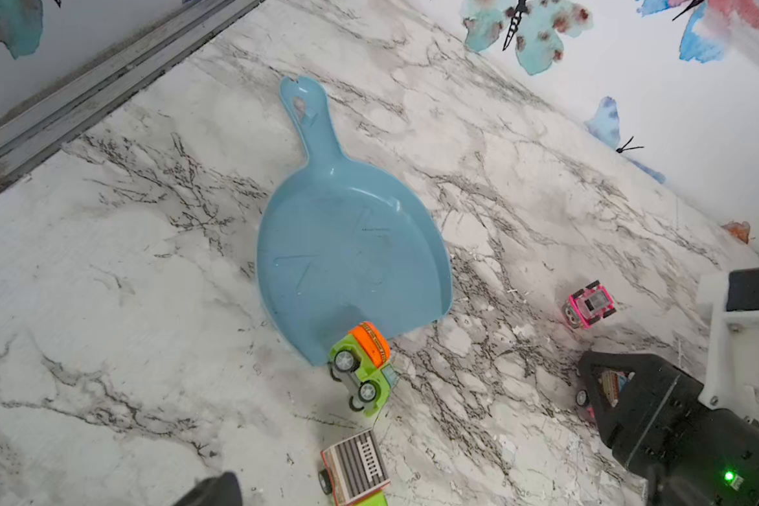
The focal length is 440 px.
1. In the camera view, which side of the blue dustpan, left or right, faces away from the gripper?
Left.
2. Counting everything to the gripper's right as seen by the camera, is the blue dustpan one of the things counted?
No.
